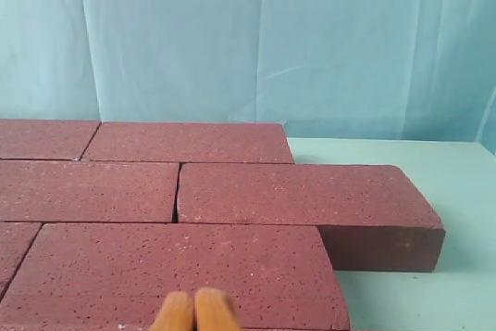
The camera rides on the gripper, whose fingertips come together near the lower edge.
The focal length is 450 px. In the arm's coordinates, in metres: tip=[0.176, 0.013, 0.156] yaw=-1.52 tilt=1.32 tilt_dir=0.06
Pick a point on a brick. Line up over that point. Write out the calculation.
Brick: pixel (172, 273)
Spot straight below the gripper: below the picture
Offset right in the picture ≈ -0.019 m
Offset up in the picture ≈ 0.169 m
Picture right, in the arm's axes = (cos(yaw), sin(yaw)) = (cos(-1.52), sin(-1.52)) = (0.051, -0.999)
Picture up, in the arm's axes = (-sin(yaw), cos(yaw)) = (0.999, 0.051)
Move = offset right × picture right + offset up × picture up = -0.019 × (0.051, -0.999) + 0.169 × (0.999, 0.051) = (0.168, 0.028) m
Goal = tip + move = (0.176, 0.013) + (0.168, 0.028) = (0.344, 0.041) m
Length of the move = √(0.168² + 0.028²) = 0.170 m
Lined up to begin with (within 0.02 m)? 0.170 ≥ 0.02, so no
